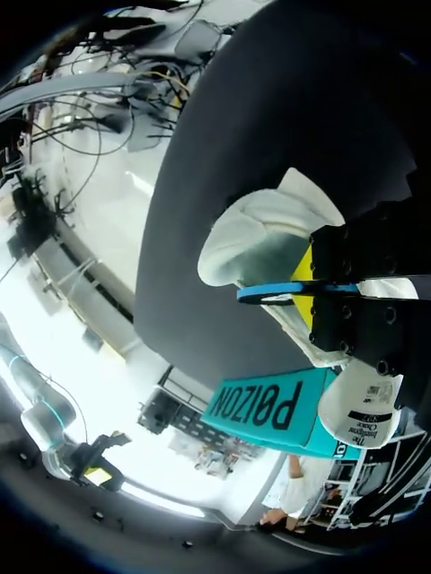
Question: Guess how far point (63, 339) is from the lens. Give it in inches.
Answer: 82.2 in.

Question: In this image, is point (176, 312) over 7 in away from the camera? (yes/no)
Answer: Yes.

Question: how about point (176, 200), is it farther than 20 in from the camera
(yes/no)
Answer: No.

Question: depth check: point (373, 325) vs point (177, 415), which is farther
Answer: Point (177, 415).

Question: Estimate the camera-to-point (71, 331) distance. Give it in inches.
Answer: 87.2 in.

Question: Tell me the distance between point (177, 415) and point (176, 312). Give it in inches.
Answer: 95.9 in.

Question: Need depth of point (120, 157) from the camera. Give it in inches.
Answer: 41.7 in.

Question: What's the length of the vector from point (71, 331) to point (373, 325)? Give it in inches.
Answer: 129.9 in.

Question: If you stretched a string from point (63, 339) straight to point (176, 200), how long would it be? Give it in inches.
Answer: 124.8 in.

